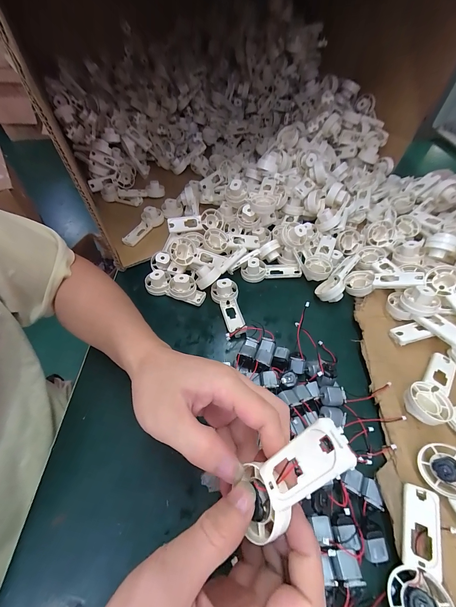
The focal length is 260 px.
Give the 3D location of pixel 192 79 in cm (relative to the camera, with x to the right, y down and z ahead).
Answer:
(-9.3, -59.2, 67.2)

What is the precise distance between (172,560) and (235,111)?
82.9cm

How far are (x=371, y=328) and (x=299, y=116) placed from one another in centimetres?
56.8

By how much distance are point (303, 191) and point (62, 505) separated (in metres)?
0.51

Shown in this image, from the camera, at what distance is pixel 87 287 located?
11.79 inches

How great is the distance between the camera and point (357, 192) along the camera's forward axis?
19.24 inches

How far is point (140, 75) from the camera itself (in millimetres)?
642

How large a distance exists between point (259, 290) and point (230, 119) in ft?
1.69

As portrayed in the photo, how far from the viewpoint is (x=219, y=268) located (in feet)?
1.27

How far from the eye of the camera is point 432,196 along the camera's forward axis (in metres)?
0.44

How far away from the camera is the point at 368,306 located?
0.35 metres

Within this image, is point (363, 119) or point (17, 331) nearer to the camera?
point (17, 331)

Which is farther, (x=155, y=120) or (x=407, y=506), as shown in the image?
(x=155, y=120)

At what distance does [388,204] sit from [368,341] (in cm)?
29.7

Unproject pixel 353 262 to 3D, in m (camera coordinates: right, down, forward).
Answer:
(0.187, -0.062, 0.380)

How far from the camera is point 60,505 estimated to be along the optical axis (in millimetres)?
232

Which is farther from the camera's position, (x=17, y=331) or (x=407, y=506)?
(x=17, y=331)

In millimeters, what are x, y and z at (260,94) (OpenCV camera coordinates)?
(86, -559, 683)

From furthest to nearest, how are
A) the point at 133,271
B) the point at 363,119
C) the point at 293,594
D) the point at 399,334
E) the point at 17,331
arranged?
1. the point at 363,119
2. the point at 133,271
3. the point at 399,334
4. the point at 17,331
5. the point at 293,594

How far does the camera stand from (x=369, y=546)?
0.20m

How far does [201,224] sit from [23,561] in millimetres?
431

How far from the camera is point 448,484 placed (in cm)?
21.9

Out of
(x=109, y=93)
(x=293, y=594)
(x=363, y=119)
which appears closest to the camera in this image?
(x=293, y=594)
